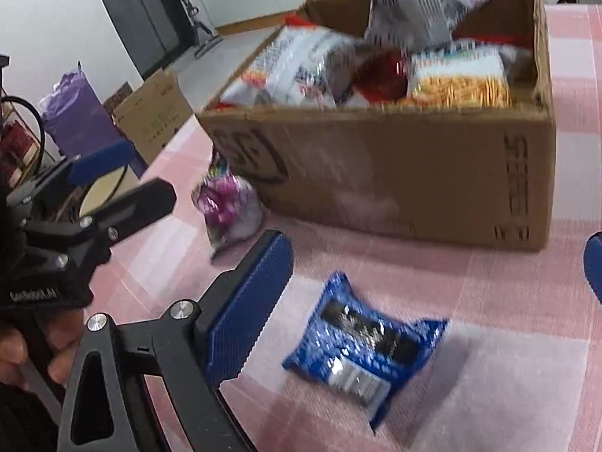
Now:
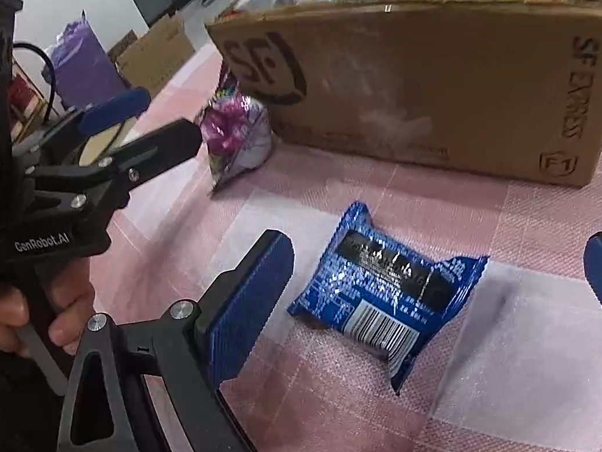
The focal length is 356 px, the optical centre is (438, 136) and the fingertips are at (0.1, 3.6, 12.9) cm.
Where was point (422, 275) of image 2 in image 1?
[391, 336]
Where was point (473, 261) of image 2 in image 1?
[436, 323]
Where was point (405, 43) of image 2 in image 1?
[365, 142]
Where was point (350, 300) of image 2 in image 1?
[332, 357]
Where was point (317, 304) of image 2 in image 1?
[305, 360]
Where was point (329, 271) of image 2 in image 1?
[315, 333]
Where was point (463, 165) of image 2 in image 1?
[431, 236]
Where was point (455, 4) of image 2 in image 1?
[400, 116]
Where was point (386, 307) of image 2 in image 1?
[362, 363]
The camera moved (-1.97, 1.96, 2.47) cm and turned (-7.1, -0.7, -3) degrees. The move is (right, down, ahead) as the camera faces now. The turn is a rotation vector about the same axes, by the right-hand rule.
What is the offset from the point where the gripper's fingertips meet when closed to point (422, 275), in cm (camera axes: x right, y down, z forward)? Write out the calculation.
Same point in image 1: (391, 336)
Lens distortion: too large to triangulate
Depth by eye ≈ 14.6 cm
Right of the camera ≈ -0.7 cm
Down from the camera ≈ 6.0 cm
From the fingertips = (right, down, depth) - fingertips = (-0.7, 6.0, 14.6) - (0.1, 3.6, 12.9) = (-0.8, 2.4, 1.7) cm
Between the fingers? no
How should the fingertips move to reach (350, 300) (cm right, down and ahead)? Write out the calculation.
Same point in image 1: (332, 357)
Lens distortion: too large to triangulate
Depth by eye ≈ 14.2 cm
Right of the camera ≈ -3.9 cm
Down from the camera ≈ 7.3 cm
From the fingertips = (right, down, depth) - fingertips = (-3.9, 7.3, 14.2) - (0.1, 3.6, 12.9) = (-4.0, 3.7, 1.3) cm
Between the fingers? no
